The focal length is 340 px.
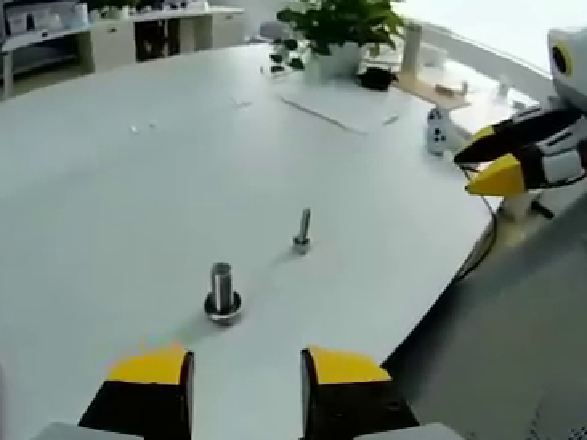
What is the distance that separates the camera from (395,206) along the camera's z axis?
1.681ft

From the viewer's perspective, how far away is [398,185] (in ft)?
1.849

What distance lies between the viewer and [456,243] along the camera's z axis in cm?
46.0

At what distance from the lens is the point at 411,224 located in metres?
0.484

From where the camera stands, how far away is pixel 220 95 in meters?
0.806

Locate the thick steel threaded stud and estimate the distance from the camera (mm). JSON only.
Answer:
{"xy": [222, 293], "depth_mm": 297}

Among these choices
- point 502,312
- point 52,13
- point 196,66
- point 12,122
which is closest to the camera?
point 502,312

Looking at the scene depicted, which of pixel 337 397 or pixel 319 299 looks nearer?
pixel 337 397

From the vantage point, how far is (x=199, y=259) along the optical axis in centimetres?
38.2

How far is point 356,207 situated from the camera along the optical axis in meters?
0.497

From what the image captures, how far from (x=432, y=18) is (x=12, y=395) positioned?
314.0cm

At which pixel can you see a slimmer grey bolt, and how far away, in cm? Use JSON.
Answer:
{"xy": [303, 233], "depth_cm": 40.3}

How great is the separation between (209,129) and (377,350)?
51.9cm

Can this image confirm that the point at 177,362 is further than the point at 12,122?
No

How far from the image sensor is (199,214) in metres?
0.444

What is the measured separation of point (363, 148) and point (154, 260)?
45.4cm

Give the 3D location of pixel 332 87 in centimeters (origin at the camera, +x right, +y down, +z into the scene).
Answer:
(12.4, -38.6, 94.7)

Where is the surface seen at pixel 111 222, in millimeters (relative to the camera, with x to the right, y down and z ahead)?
(-241, 5, 406)

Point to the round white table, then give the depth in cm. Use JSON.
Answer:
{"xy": [111, 180], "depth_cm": 47.9}

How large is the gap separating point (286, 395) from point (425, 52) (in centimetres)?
169.6
